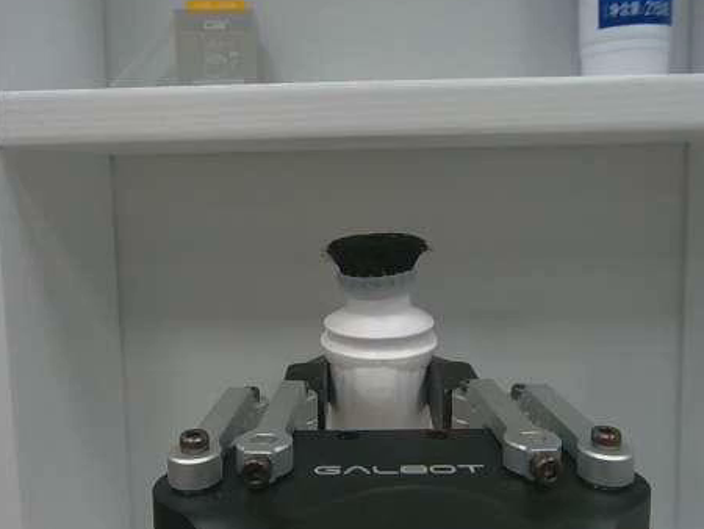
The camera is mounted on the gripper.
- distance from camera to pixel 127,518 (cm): 28.9
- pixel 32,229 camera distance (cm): 21.0
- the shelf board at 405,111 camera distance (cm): 19.0
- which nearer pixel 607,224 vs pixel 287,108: pixel 287,108
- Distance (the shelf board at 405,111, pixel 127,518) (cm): 22.8
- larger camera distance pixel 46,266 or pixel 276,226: pixel 276,226
